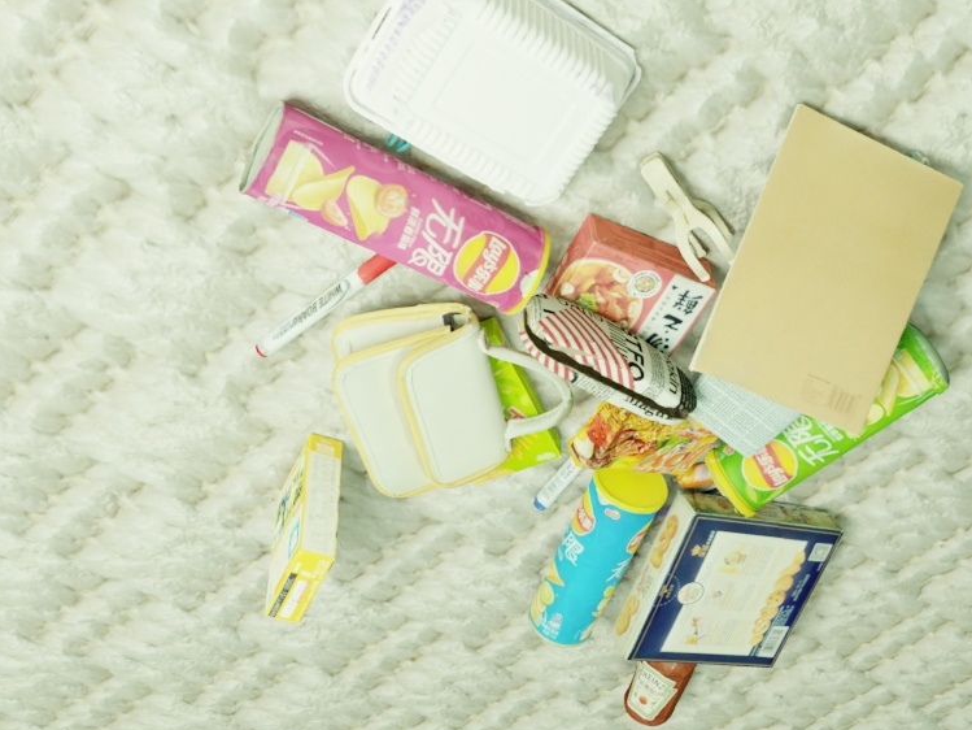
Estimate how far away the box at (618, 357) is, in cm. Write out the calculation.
Edge pixels: (521, 312), (695, 407)
Actual size across the view ≈ 15.3 cm
Apparent size = √((695 − 521)² + (407 − 312)²) = 198 px
Focal length ≈ 1190 px
Depth = focal length × actual size / apparent size = 1190 × 15.3 / 198 = 92.0 cm
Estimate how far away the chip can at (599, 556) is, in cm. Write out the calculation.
Edge pixels: (641, 471), (552, 643)
Actual size across the view ≈ 18.5 cm
Apparent size = √((641 − 552)² + (643 − 471)²) = 194 px
Depth = focal length × actual size / apparent size = 1190 × 18.5 / 194 = 113.5 cm
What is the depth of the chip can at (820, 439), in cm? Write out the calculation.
Edge pixels: (716, 489), (935, 348)
Actual size across the view ≈ 22.9 cm
Apparent size = √((935 − 716)² + (489 − 348)²) = 260 px
Depth = focal length × actual size / apparent size = 1190 × 22.9 / 260 = 104.8 cm
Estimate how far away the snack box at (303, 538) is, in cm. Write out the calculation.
Edge pixels: (319, 434), (294, 621)
Actual size across the view ≈ 15.9 cm
Apparent size = √((319 − 294)² + (621 − 434)²) = 189 px
Depth = focal length × actual size / apparent size = 1190 × 15.9 / 189 = 100.1 cm
